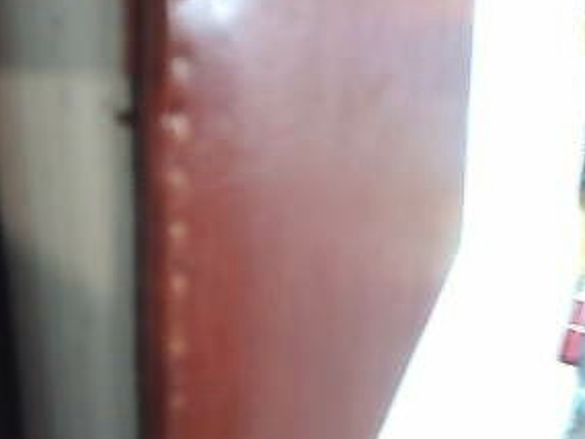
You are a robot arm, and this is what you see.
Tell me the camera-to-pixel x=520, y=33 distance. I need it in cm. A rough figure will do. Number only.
52
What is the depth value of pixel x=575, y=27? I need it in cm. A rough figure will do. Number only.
69
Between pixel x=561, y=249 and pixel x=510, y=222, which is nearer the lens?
pixel x=510, y=222
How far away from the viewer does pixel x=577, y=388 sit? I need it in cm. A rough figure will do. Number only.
99
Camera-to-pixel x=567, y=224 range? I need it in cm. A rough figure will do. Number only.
79
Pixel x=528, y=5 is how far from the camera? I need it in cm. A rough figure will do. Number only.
53
